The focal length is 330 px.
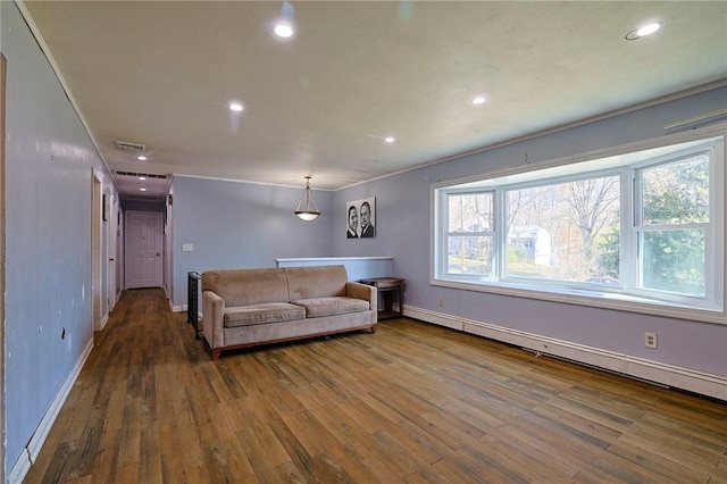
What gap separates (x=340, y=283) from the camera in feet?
16.0

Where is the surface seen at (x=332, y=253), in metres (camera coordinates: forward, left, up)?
(7.54, 0.71, -0.27)

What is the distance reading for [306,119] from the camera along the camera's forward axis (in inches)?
128

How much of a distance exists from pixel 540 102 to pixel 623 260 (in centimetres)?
181

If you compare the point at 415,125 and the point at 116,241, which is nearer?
the point at 415,125

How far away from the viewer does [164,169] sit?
17.9 ft

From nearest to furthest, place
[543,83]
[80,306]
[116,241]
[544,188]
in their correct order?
[543,83] → [80,306] → [544,188] → [116,241]

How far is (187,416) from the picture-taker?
7.57ft

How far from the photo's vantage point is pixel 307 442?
2.01 m

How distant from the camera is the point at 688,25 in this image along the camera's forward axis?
1855 millimetres

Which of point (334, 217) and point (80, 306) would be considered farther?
point (334, 217)

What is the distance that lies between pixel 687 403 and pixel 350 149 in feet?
13.1

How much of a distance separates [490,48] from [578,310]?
8.73ft

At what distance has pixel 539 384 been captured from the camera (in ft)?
9.35

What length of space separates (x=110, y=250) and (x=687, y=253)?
7.61m

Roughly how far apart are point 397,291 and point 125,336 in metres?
3.87

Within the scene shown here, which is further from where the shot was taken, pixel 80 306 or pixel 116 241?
pixel 116 241

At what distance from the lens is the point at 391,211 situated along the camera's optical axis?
5824 mm

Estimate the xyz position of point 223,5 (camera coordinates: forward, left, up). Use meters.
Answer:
(1.67, 0.70, 1.19)

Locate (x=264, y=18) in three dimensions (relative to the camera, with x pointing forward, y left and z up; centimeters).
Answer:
(178, 53, 120)

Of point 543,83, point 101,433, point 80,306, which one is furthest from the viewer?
point 80,306

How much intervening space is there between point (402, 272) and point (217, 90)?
12.6 ft

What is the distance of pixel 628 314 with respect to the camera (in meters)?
2.98
